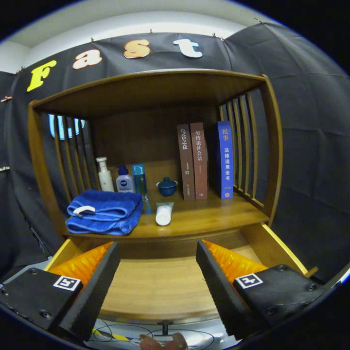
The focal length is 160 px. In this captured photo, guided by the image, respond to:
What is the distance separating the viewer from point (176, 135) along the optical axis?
61.5cm

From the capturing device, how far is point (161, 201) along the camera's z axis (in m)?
0.512

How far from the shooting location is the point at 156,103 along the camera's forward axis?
0.501m

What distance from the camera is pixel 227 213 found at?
1.279 feet

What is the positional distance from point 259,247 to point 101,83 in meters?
0.560

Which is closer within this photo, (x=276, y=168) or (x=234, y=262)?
(x=234, y=262)

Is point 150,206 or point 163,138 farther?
point 163,138

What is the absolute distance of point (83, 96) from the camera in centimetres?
28.8

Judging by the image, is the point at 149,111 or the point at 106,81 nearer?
the point at 106,81

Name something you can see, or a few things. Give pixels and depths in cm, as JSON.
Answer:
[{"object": "small blue-capped bottle", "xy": [124, 180], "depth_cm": 53.0}, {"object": "white tube", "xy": [164, 213], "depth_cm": 36.4}, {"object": "blue lidded cup", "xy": [166, 187], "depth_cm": 53.3}, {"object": "folded blue towel", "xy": [105, 213], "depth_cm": 33.9}, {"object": "wooden drawer", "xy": [271, 246], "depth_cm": 27.5}, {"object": "countertop", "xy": [203, 219], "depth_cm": 37.6}]

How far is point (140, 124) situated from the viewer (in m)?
0.596

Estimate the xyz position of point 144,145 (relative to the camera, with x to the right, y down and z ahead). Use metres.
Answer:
(-0.119, -0.135, 0.616)

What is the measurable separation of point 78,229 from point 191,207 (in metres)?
0.317

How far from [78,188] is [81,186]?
2.0 cm

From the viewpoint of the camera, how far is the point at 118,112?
0.532 meters

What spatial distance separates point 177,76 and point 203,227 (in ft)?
1.243

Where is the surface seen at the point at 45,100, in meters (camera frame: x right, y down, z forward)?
(-0.285, -0.203, 0.229)

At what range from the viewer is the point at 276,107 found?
0.887 ft
